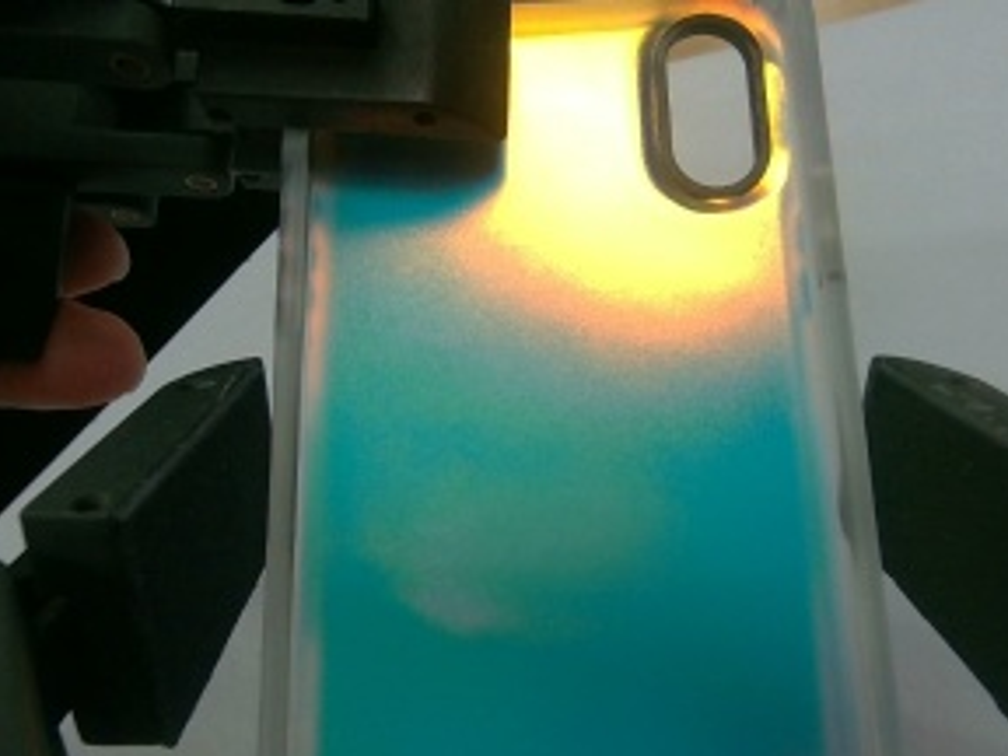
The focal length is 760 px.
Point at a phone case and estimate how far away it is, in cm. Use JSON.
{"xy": [575, 656], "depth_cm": 8.1}
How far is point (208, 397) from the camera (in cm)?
8.4
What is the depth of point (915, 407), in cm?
8.3
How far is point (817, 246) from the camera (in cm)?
9.5
